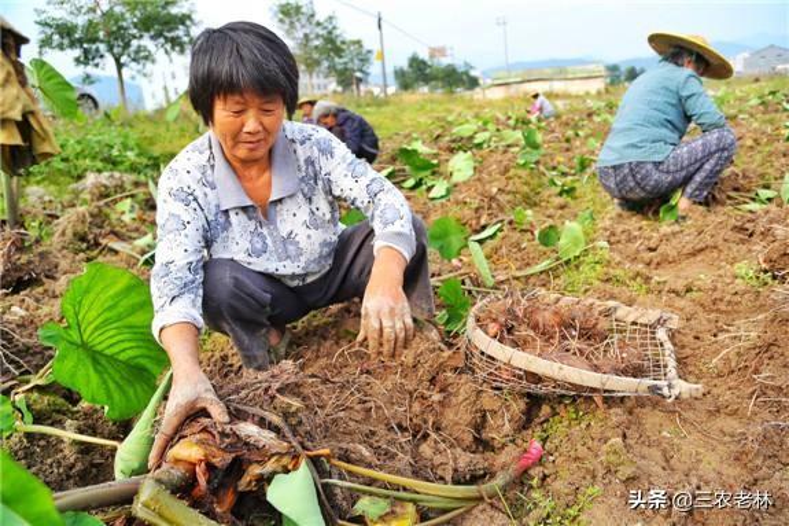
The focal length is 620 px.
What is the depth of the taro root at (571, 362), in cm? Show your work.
Endpoints: (543, 355), (594, 368)
True span ≈ 15.1 cm
Span in pixels = √((594 − 543)² + (368 − 355)²) = 53 px
Depth = focal length × true span / span in pixels = 620 × 15.1 / 53 = 176.6 cm
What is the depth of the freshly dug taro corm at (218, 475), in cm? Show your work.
Endpoints: (178, 433), (264, 492)
True span ≈ 22.2 cm
Span in pixels = √((264 − 178)² + (492 − 433)²) = 104 px
Depth = focal length × true span / span in pixels = 620 × 22.2 / 104 = 132.3 cm
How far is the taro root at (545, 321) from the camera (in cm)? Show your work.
Endpoints: (528, 323), (569, 323)
True span ≈ 12.9 cm
Span in pixels = 569 − 528 = 41 px
Depth = focal length × true span / span in pixels = 620 × 12.9 / 41 = 195.1 cm
